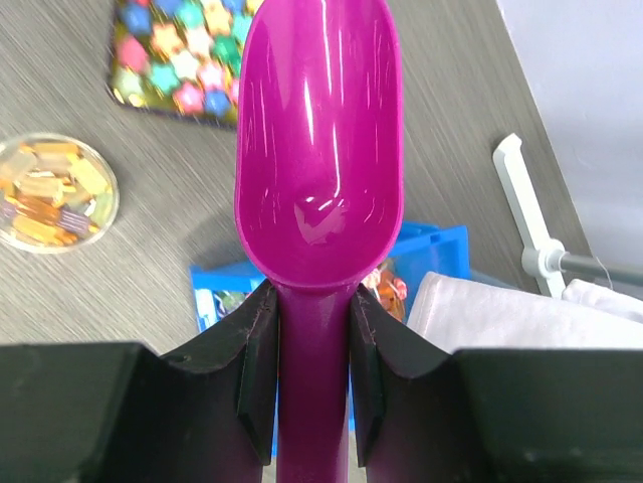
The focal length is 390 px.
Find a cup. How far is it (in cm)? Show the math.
Pixel: (111, 191)
Opposite edges: (59, 134), (59, 253)
Span in pixels = 253 - 134 = 119 px
Actual span: about 9.3 cm
Distance = focal length * actual span / span in pixels = 390 * 9.3 / 119 = 30.5 cm
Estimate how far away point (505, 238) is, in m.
0.53
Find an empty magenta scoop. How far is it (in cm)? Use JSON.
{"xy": [316, 131], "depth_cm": 13.5}
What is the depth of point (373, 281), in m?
0.42
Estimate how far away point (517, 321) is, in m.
0.17
